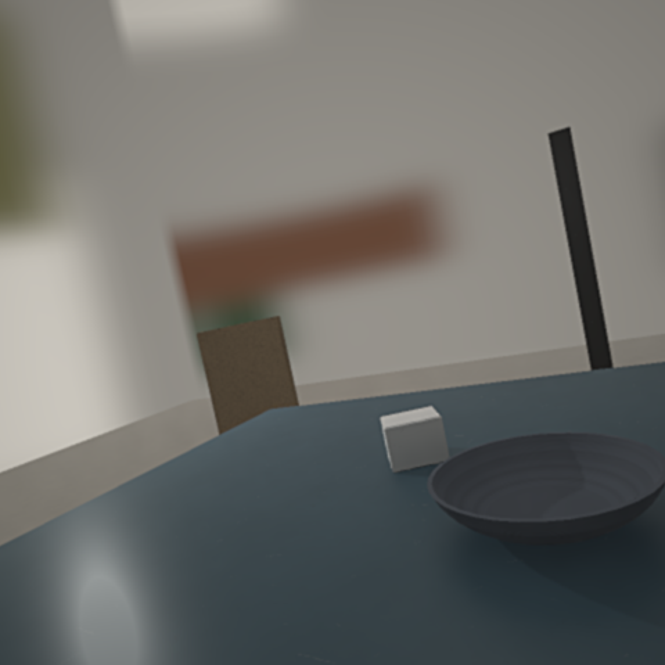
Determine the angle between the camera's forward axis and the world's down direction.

Around 87°.

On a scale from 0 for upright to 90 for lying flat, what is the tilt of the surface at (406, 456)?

Around 0°.

